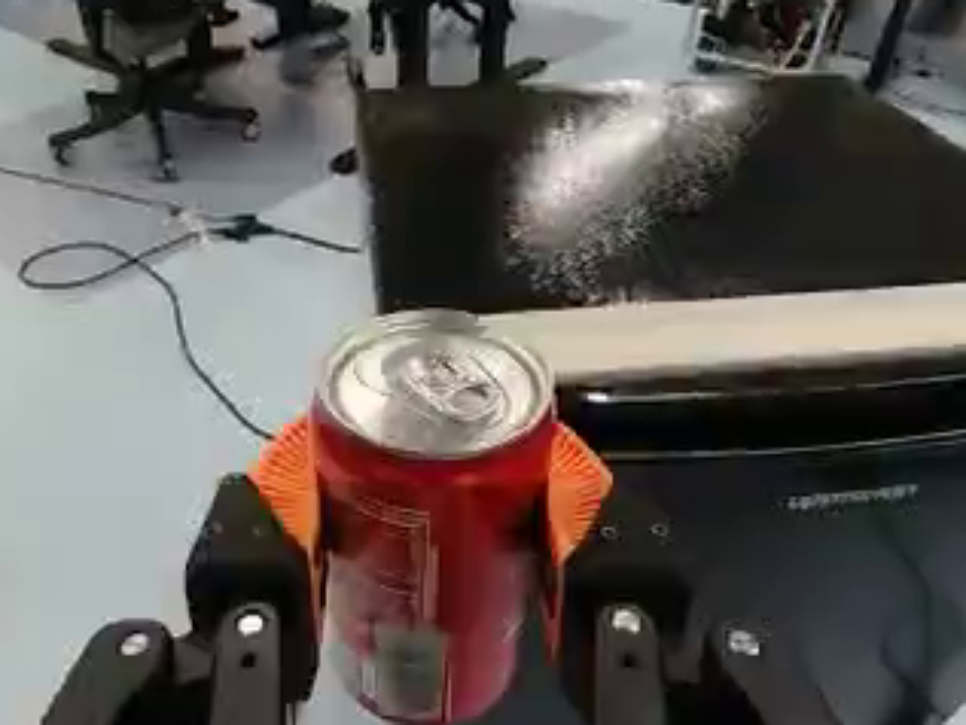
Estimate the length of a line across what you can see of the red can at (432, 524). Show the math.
Physical size ~ 11.3 cm
Edges: (432, 312), (432, 723)
Size in pixels = 723 - 312 = 411 px
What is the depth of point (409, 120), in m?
0.585
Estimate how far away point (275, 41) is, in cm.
321.2
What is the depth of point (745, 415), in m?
0.350
